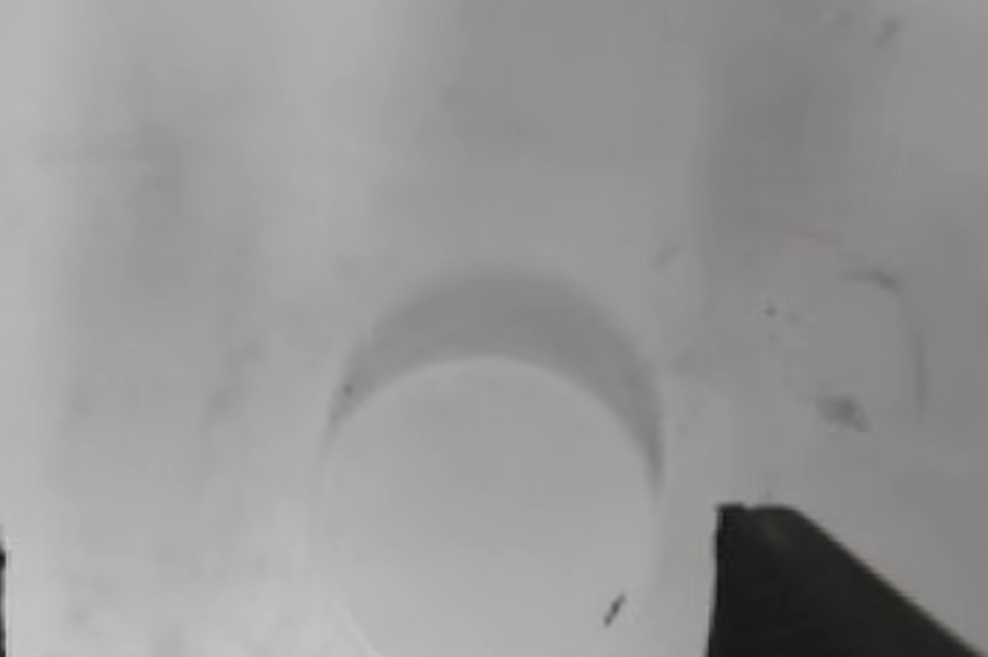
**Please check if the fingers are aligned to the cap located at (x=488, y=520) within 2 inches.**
Yep

